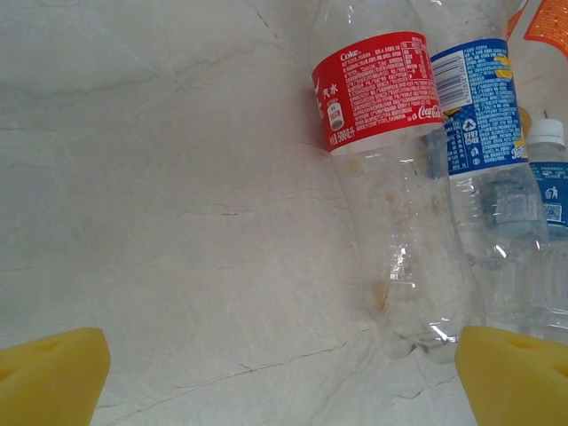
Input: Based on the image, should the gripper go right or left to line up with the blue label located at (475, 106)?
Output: right
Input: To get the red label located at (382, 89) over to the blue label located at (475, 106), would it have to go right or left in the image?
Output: right
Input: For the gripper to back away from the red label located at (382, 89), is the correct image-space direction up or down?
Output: down
